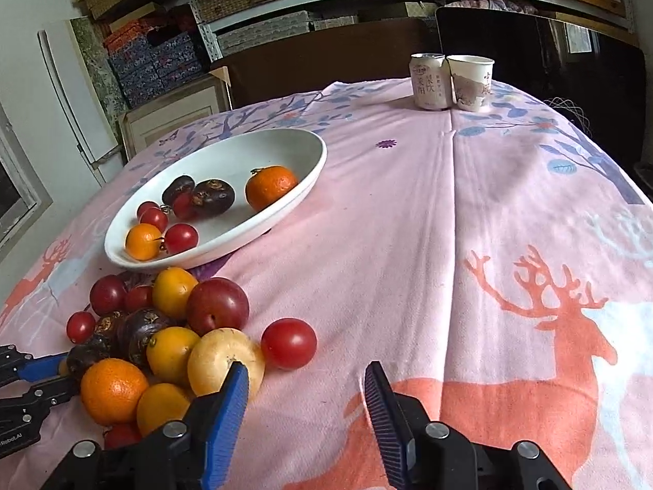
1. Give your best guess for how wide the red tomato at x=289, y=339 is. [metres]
0.030 m.
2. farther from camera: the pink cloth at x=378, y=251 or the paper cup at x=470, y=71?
The paper cup.
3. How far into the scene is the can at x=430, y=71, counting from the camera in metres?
0.365 m.
